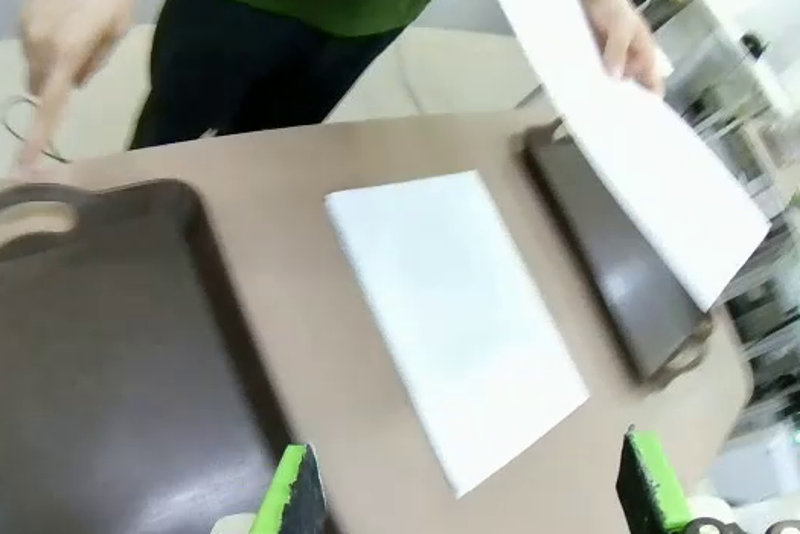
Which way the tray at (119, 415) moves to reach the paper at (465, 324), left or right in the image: right.
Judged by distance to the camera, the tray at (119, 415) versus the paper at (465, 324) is closer.
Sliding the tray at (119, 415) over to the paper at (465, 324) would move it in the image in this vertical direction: up.
